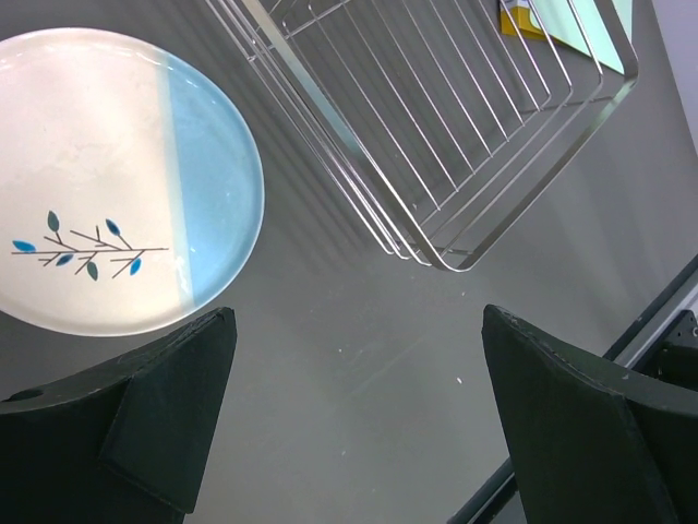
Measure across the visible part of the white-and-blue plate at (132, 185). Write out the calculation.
True size: about 20.7 cm
Edges: (131, 38), (131, 333)
Size in pixels = 333 - 38 = 295 px
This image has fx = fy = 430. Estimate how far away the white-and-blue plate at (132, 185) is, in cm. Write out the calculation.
Distance = focal length * true size / size in pixels = 430 * 20.7 / 295 = 30.2 cm
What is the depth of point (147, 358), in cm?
9.7
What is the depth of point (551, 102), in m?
0.504
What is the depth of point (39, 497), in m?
0.064
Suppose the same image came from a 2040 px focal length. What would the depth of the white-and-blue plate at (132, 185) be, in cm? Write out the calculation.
Distance = focal length * true size / size in pixels = 2040 * 20.7 / 295 = 143.1 cm
